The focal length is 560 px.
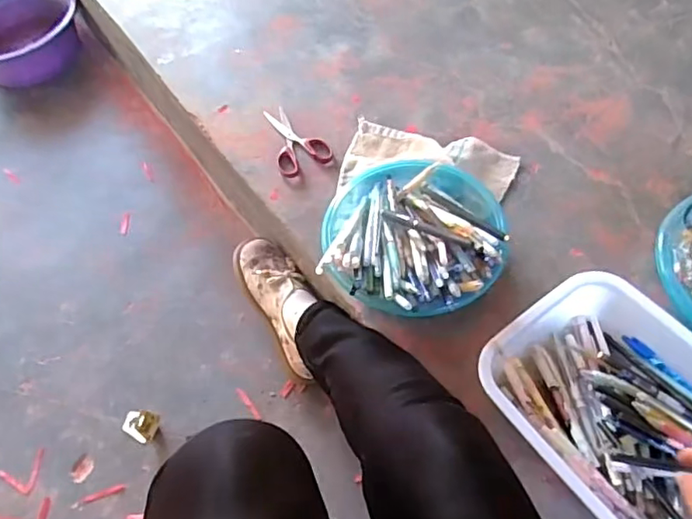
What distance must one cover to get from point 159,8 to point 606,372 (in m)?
1.024

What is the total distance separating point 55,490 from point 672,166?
1006 mm

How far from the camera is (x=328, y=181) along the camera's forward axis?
846 millimetres

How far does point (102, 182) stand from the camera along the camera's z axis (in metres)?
1.143

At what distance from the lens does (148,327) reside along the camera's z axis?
930mm

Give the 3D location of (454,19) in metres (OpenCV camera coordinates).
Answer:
(0.198, -0.438, 1.035)

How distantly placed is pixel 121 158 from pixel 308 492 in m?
0.914

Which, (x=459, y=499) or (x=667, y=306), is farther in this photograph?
(x=667, y=306)

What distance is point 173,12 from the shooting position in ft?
3.630

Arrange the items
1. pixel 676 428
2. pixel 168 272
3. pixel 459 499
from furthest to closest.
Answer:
1. pixel 168 272
2. pixel 676 428
3. pixel 459 499

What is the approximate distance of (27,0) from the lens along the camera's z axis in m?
1.269

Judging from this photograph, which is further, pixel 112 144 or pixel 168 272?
pixel 112 144

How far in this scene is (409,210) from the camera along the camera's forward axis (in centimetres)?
74.2

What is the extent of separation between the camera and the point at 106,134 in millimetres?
1194

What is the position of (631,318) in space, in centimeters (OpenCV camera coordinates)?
(32.7, 6.8, 65.6)

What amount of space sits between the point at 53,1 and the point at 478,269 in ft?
4.034

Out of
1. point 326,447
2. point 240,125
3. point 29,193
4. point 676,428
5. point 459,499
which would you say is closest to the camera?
point 459,499

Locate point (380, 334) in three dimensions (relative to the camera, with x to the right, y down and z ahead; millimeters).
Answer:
(43, 95, 718)

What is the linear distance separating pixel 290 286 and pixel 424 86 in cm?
40.3

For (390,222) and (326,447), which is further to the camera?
(326,447)

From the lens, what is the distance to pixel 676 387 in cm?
61.5

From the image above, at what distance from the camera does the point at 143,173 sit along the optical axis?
1134 mm

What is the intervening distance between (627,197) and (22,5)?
1320mm
